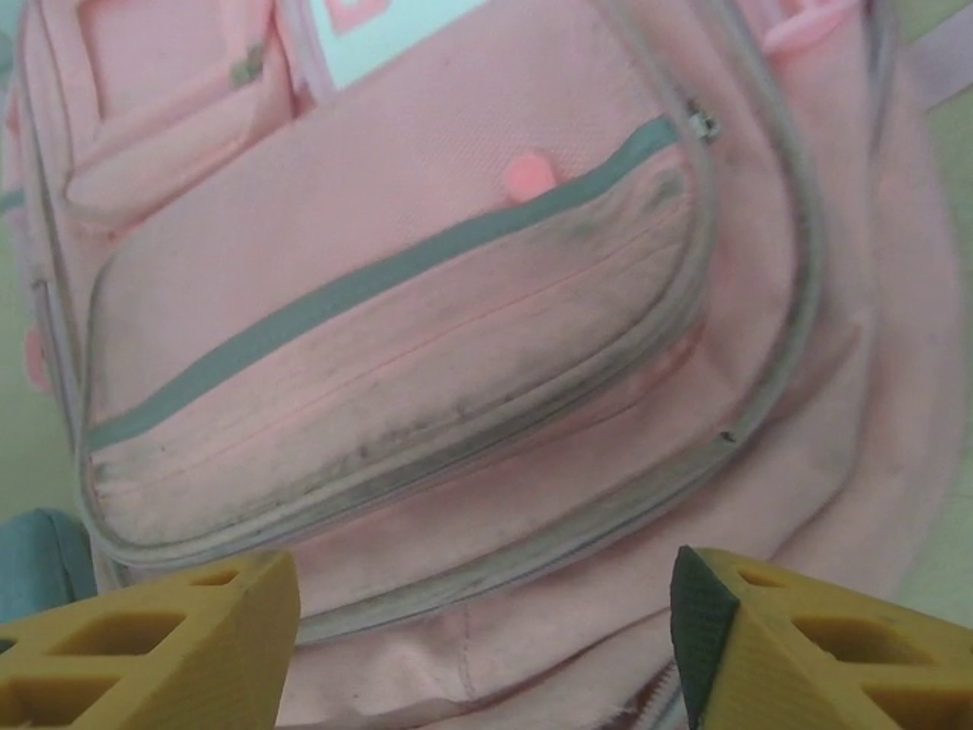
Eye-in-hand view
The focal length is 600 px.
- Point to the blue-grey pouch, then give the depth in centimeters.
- <38, 555>, 27.7 centimetres
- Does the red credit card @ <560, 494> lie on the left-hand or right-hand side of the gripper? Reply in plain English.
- There isn't a red credit card in this view.
